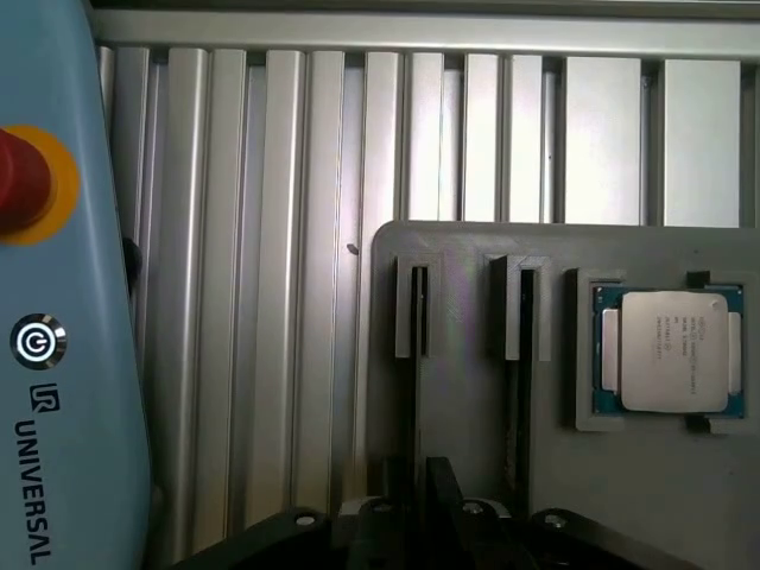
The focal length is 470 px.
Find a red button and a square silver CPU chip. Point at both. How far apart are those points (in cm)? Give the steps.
Red button: at (25, 172), depth: about 13.0 cm
Square silver CPU chip: at (673, 331), depth: about 16.1 cm
Gap in the image plane: about 20.8 cm
Depth gap = 16.1 - 13.0 = 3.1 cm
Straight-line distance = sqrt(gap in the image plane^2 + depth gap^2) = sqrt(20.8^2 + 3.1^2) = 21.0 cm
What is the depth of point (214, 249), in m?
0.19
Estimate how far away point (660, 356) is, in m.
0.16
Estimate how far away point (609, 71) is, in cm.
18.7
